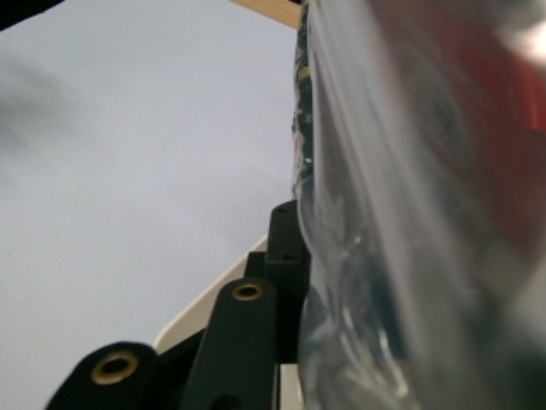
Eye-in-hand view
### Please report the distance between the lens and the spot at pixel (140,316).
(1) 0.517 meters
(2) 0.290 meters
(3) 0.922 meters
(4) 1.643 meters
2

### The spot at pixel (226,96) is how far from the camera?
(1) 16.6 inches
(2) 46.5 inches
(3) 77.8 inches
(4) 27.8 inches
1

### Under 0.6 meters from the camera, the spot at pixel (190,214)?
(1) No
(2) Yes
2

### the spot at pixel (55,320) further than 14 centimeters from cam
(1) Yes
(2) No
1

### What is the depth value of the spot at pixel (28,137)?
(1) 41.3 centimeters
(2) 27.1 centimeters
1

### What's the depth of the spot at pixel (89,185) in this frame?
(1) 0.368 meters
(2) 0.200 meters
1

